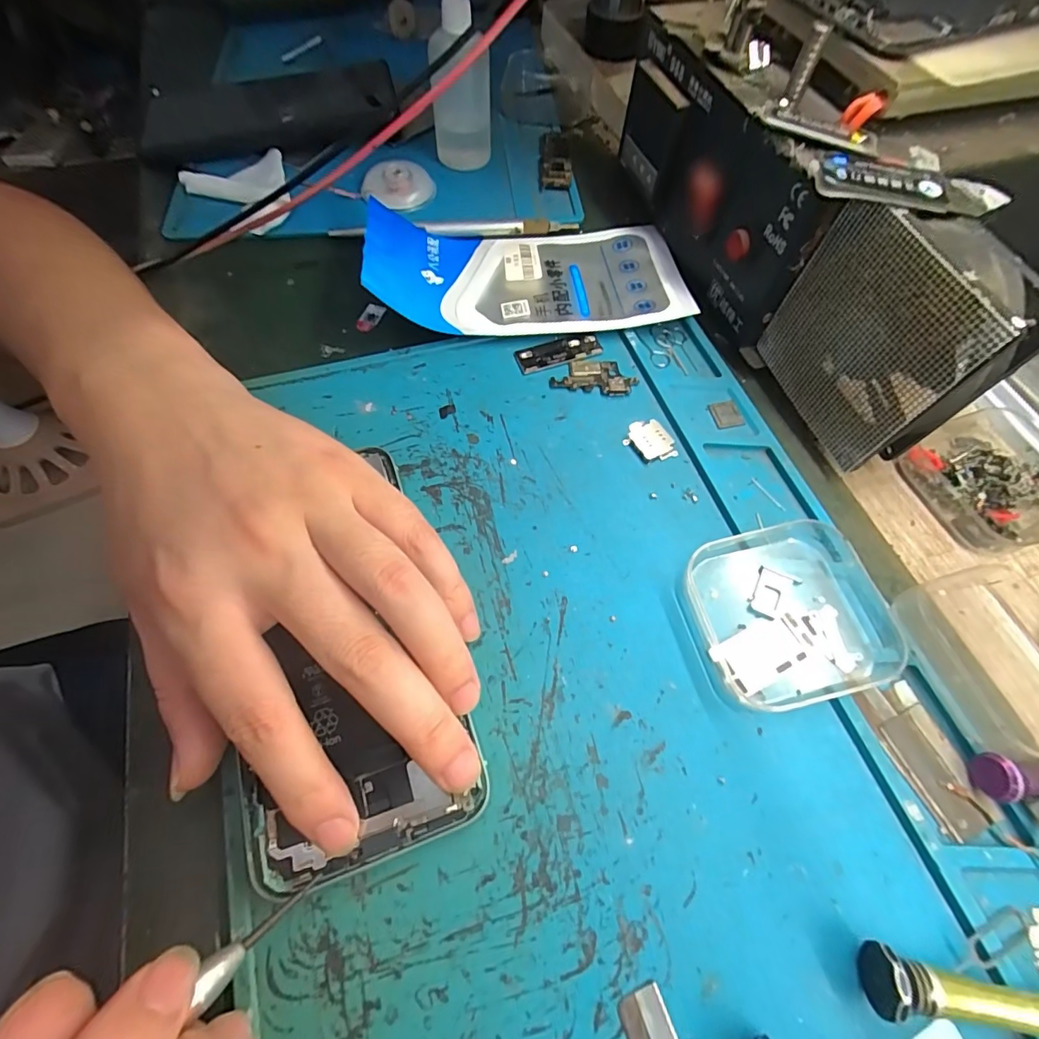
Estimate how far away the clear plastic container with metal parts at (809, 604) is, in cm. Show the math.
Endpoints: (701, 641), (879, 591)
True span ≈ 7.0 cm
Span in pixels = √((879 - 701)² + (641 - 591)²) = 185 px
Focal length ≈ 490 px
Distance from the camera = focal length × true span / span in pixels = 490 × 7.0 / 185 = 18.5 cm
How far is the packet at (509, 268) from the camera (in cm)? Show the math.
Endpoints: (360, 266), (694, 300)
True span ≈ 17.8 cm
Span in pixels = √((694 - 360)² + (300 - 266)²) = 336 px
Distance from the camera = focal length × true span / span in pixels = 490 × 17.8 / 336 = 26.0 cm
